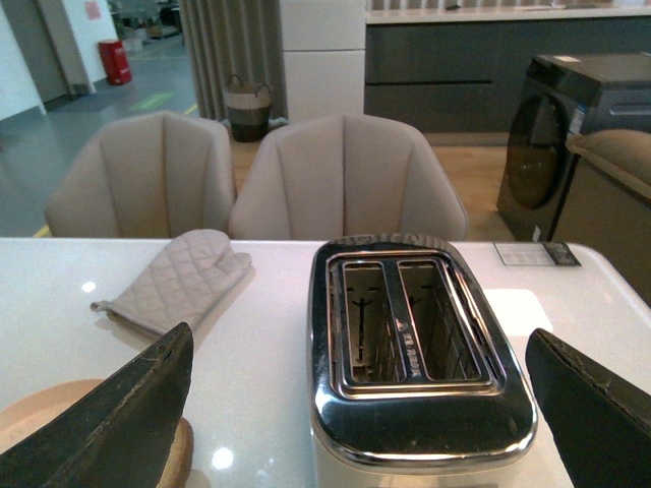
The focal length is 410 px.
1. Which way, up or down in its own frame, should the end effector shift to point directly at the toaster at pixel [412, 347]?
Down.
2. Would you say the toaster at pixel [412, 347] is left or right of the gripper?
Right.
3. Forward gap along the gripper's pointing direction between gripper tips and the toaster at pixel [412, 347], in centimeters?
15.0 cm.
